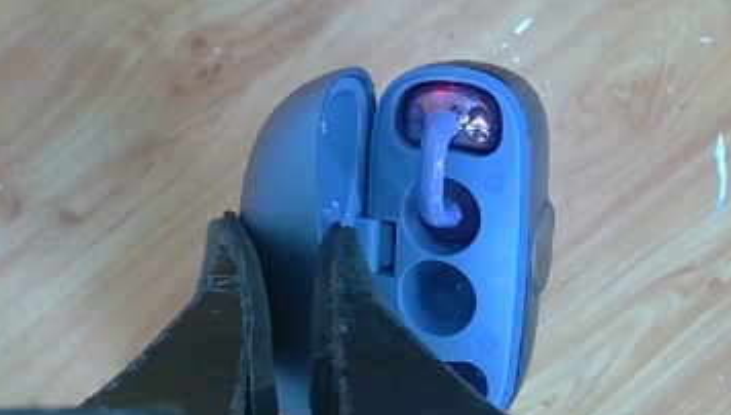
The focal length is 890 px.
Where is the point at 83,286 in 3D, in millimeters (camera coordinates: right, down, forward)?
(-103, 29, 321)

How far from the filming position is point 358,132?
0.467 feet

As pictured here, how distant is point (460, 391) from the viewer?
0.277ft

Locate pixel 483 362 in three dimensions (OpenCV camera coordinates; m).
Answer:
(0.018, 0.023, 0.140)

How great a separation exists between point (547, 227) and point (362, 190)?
37mm

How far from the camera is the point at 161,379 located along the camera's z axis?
84 mm

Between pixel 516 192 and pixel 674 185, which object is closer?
pixel 516 192

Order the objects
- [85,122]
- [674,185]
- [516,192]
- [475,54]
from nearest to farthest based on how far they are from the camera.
[516,192] → [85,122] → [475,54] → [674,185]

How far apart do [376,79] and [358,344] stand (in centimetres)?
24.8

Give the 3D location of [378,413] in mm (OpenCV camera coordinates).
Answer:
(1, 17, 77)

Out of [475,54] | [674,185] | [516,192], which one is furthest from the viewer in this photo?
[674,185]

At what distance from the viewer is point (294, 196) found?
0.132 meters

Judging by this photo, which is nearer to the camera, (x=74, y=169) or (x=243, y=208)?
(x=243, y=208)

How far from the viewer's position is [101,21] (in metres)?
0.307

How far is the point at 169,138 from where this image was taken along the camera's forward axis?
0.320 m

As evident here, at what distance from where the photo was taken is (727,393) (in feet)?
1.290

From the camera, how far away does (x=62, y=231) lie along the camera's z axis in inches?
12.44

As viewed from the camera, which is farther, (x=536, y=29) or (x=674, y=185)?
(x=674, y=185)

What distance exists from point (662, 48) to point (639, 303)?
0.104m

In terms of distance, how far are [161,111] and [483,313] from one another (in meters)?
0.207

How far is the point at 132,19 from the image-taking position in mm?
310

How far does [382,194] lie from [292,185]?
16 mm
